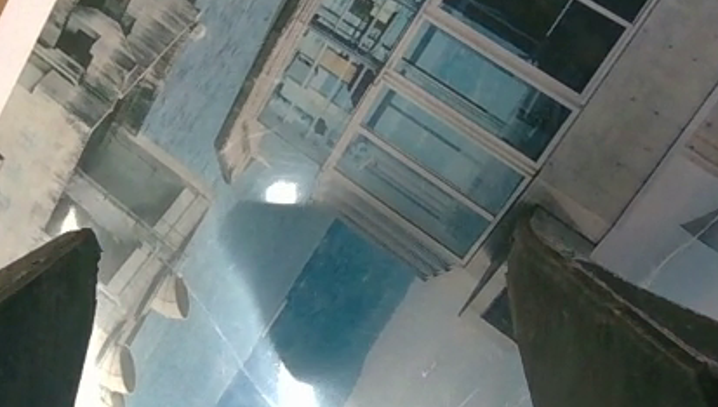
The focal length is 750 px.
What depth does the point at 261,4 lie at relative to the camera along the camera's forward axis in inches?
6.71

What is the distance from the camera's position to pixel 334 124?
16.7 centimetres

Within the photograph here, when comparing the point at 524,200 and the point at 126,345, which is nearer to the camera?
the point at 524,200

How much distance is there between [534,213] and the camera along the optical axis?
15.6 centimetres

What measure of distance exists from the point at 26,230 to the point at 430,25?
0.119m

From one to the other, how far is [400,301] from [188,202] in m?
0.056

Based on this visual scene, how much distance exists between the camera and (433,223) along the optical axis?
0.532 ft

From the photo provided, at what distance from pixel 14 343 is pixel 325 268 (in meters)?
0.078

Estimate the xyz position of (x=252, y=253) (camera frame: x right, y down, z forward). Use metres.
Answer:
(-0.025, 0.011, 0.176)

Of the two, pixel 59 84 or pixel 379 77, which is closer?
pixel 379 77

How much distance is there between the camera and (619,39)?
0.486 feet

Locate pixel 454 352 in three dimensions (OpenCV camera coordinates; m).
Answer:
(0.020, 0.031, 0.163)

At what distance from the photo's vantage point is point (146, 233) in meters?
0.184

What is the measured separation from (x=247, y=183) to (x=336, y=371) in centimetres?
4.7

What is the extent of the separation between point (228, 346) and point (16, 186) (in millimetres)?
74

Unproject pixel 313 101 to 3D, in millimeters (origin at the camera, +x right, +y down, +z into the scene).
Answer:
(-10, -23, 168)

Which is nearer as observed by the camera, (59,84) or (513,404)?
(513,404)

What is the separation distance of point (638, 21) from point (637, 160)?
1.06 inches

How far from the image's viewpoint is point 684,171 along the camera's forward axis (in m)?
0.147

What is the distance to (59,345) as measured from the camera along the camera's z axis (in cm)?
12.4

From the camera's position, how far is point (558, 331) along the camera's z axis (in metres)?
0.122
